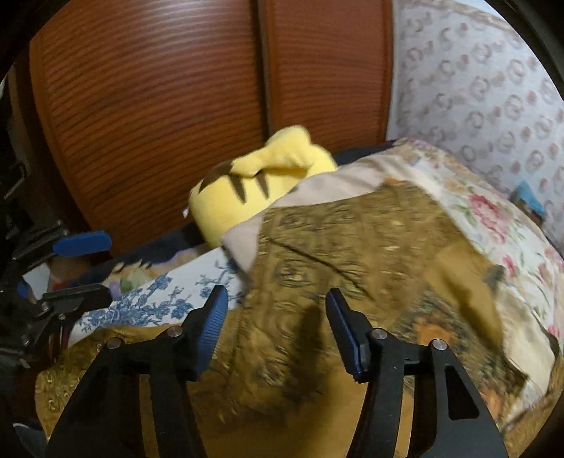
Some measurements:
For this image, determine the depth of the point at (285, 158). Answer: 17.8 in
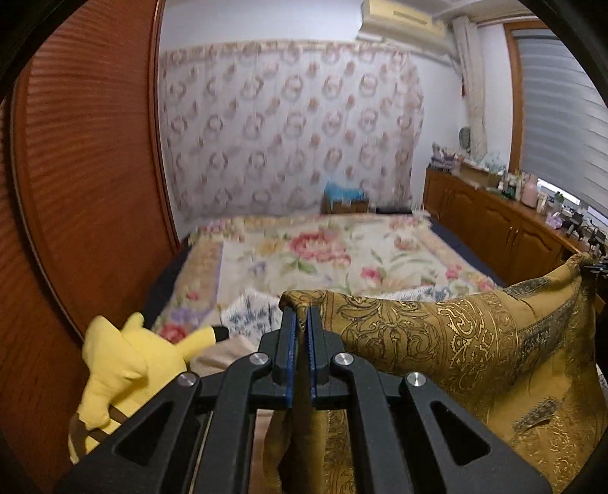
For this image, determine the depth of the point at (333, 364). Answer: 3.0 in
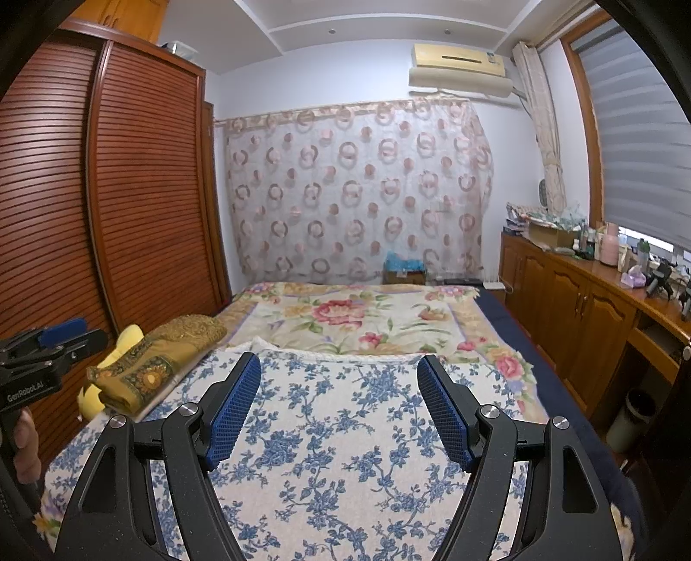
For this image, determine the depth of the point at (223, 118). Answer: 76.5 in
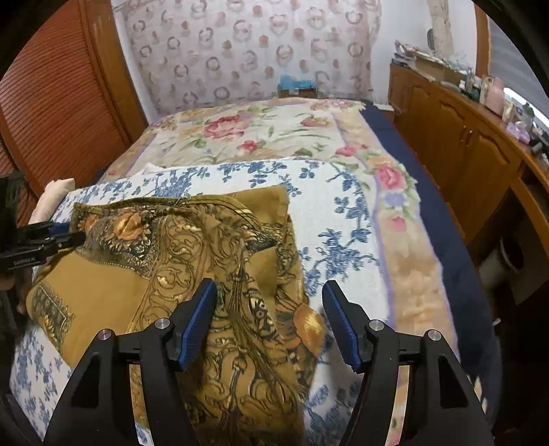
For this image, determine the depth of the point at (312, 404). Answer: 3.7 in
